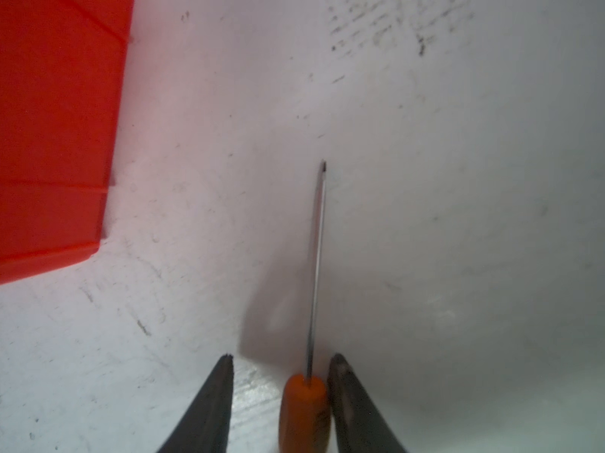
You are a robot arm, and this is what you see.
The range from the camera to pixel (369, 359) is 0.09 metres.
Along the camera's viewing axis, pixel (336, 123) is 0.09 metres out.
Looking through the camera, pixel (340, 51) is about 0.09 metres away.
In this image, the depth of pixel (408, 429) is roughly 0.09 metres.
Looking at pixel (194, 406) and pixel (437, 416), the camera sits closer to pixel (194, 406).
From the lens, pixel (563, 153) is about 0.08 metres away.
